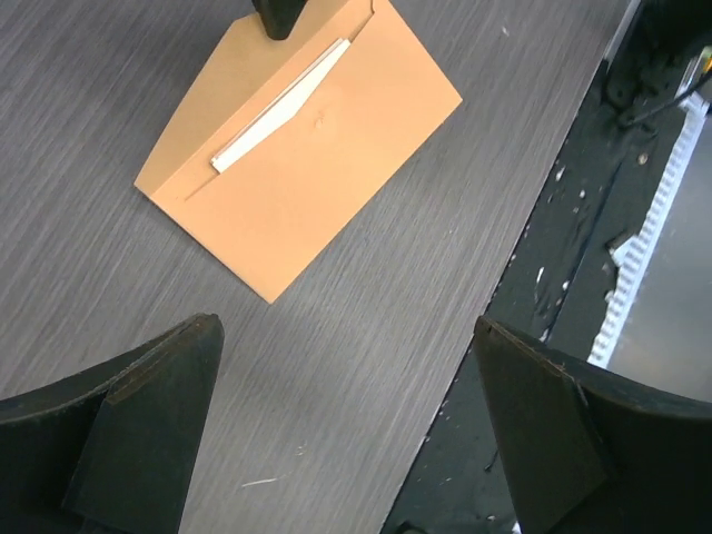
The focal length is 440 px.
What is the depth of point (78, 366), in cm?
28.8
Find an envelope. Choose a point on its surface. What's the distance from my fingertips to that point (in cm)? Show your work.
Where the fingertips would meet: pixel (347, 323), depth ≈ 14.9 cm
Envelope: pixel (268, 211), depth ≈ 31.8 cm
Ahead = object depth - fingertip depth = 31.8 - 14.9 = 16.9 cm
Right of the fingertips ≈ -6.1 cm
Down from the fingertips ≈ -6.0 cm
Straight-line distance = sqrt(ahead^2 + right^2 + down^2) = sqrt(16.9^2 + (-6.1)^2 + (-6.0)^2) = 18.9 cm
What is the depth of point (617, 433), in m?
0.070
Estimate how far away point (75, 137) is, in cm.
29.8
